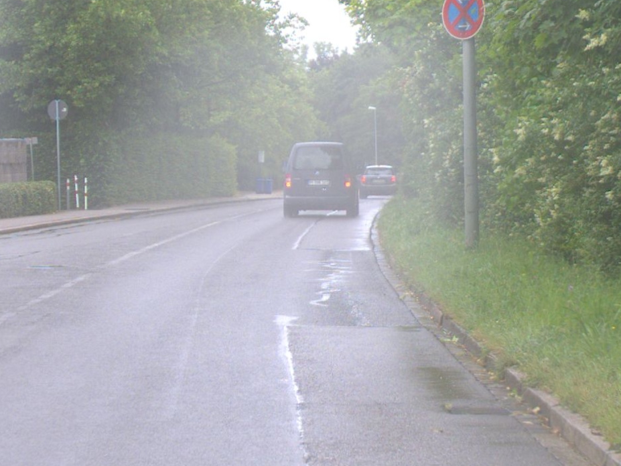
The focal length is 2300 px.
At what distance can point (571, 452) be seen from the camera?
11626 mm

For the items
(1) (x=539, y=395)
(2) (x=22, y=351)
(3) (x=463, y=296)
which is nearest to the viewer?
(1) (x=539, y=395)

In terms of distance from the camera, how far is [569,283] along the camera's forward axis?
19.1 metres

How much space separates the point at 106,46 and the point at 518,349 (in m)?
56.9

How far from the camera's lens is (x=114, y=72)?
72633mm

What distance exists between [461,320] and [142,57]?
53157mm

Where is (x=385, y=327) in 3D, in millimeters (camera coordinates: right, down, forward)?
(645, 803, 19754)

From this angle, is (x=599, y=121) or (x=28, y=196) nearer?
(x=599, y=121)

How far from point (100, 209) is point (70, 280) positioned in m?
37.1

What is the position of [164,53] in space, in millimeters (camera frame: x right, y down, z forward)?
(-4651, -5651, 72904)

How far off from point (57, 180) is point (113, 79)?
10.4 m

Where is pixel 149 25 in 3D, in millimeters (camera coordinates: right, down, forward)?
(-5050, -6482, 72009)

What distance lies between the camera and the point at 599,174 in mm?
19189

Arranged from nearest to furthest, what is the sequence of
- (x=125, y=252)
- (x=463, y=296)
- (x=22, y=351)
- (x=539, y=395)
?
(x=539, y=395) < (x=22, y=351) < (x=463, y=296) < (x=125, y=252)

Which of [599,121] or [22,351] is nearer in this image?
[22,351]

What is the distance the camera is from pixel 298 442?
11962 millimetres

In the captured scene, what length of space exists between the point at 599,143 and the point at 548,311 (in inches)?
94.8

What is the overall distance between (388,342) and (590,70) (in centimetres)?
518

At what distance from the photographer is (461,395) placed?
14089mm

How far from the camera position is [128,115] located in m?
75.7

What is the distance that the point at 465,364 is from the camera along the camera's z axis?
1606cm

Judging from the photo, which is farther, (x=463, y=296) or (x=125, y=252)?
(x=125, y=252)

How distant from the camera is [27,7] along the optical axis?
242 ft
